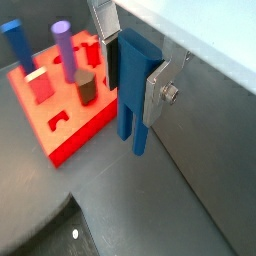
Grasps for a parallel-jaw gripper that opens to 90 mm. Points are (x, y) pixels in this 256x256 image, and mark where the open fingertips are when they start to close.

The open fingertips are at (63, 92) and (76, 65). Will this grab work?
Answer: No

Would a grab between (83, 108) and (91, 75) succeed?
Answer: Yes

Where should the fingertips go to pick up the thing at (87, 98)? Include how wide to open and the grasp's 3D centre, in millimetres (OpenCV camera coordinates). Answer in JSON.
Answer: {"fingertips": [[72, 95], [101, 86]], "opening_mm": 65, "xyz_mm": [-83, -62, 345]}

